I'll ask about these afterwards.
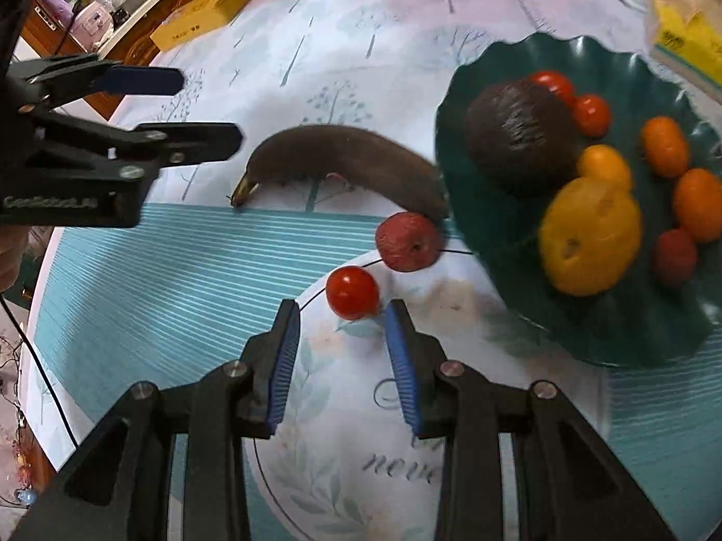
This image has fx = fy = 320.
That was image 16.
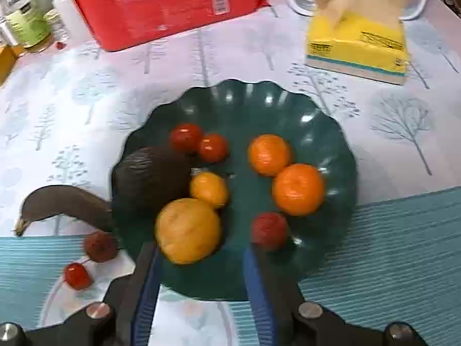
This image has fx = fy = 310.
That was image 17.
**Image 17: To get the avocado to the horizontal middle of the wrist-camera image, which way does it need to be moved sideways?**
right

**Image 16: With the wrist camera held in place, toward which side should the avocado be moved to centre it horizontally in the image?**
left

